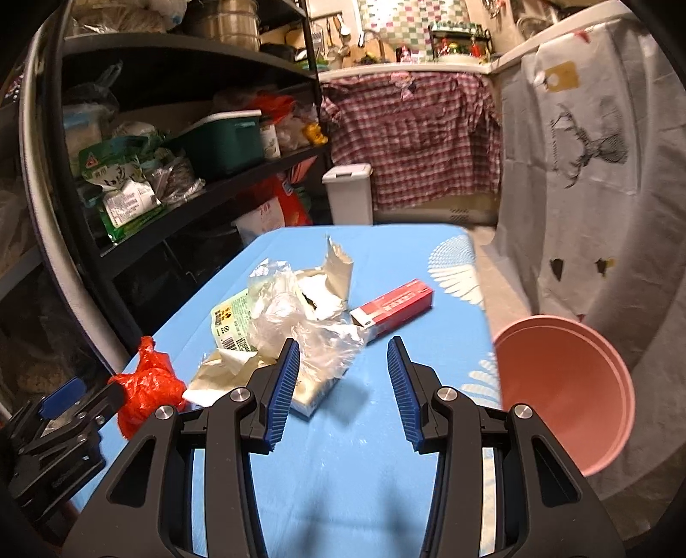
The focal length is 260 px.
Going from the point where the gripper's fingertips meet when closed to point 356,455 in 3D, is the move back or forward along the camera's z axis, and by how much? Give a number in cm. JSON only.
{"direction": "forward", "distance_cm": 5.3}

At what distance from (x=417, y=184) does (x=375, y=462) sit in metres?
1.19

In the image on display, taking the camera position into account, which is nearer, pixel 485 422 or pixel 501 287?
pixel 485 422

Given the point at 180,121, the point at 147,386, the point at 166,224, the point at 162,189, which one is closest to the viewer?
the point at 147,386

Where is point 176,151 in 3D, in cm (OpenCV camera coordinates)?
(-42.0, -32.8, 50.8)

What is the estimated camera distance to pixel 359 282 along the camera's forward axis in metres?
0.39

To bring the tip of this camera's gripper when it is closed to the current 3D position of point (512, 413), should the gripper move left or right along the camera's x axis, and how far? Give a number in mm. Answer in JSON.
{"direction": "right", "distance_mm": 52}

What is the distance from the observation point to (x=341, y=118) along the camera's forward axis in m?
1.06

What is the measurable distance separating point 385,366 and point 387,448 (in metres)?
0.09

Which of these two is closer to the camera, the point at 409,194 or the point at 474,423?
the point at 474,423

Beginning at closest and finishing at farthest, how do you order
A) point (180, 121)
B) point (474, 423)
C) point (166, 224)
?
point (474, 423) → point (166, 224) → point (180, 121)

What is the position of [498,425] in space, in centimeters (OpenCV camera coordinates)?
(5.0, 4.6, 6.5)

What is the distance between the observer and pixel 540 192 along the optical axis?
553 mm

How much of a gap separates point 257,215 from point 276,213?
120mm

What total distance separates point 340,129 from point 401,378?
125.0 cm

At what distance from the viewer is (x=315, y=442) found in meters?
0.20

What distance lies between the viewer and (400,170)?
3.717ft

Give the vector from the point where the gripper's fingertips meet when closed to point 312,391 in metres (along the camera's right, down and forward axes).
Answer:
(-0.027, 0.060, 0.087)

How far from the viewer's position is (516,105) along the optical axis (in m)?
0.62

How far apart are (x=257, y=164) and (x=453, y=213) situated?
39.31 inches

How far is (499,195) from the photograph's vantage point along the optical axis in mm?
1031

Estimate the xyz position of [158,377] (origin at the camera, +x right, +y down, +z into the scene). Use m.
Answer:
(-0.181, 0.095, 0.200)

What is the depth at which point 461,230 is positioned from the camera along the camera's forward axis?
0.51 metres

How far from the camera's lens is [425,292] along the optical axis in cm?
31.3

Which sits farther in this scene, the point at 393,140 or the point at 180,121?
the point at 393,140

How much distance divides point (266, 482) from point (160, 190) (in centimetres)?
51.2

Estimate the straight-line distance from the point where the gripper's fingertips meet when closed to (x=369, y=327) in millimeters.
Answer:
152
